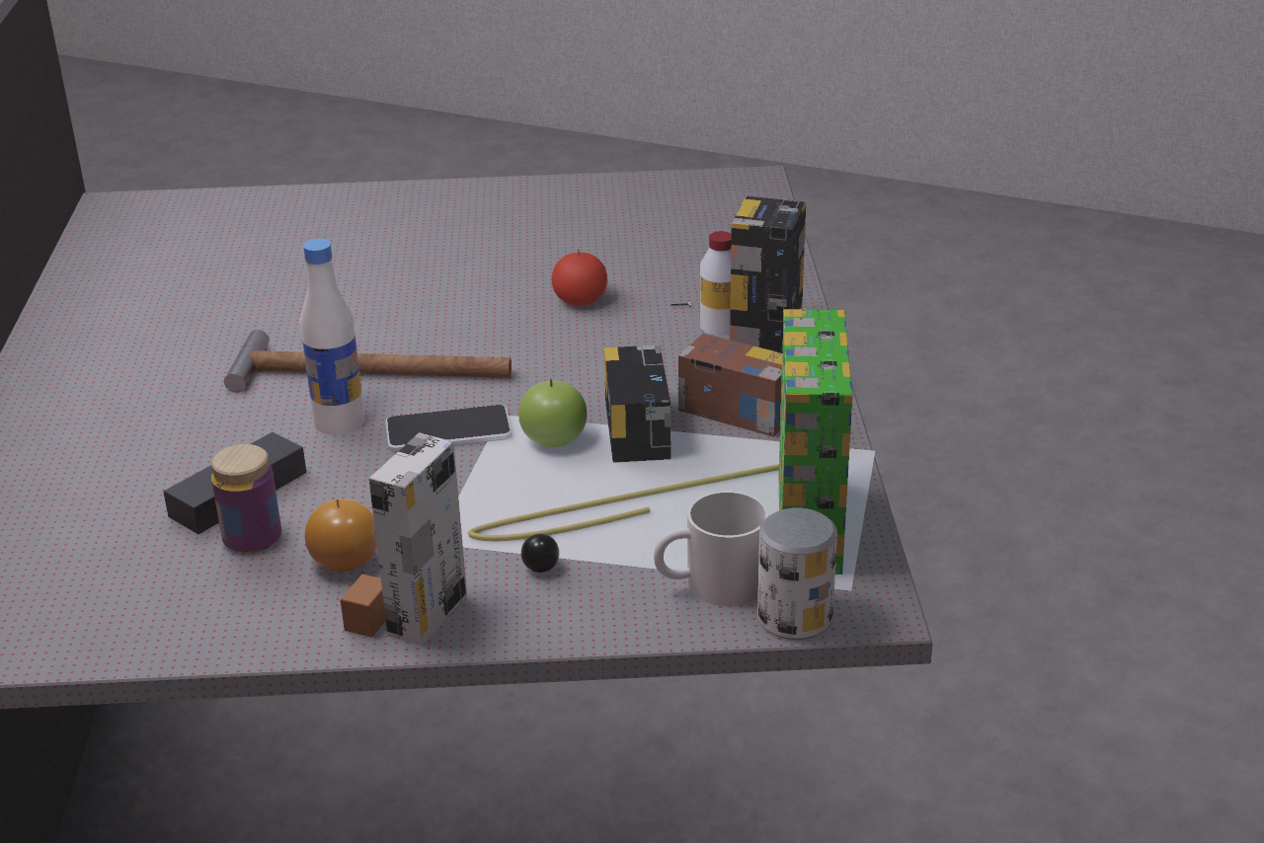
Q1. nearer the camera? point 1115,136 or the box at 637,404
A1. The box at 637,404, it seems.

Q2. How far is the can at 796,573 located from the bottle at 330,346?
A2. Around 0.63 m, point to point.

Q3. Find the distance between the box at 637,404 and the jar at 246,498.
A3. Roughly 0.44 m in a straight line.

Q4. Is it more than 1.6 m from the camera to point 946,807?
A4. yes

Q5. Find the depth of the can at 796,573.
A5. Depth: 1.64 m.

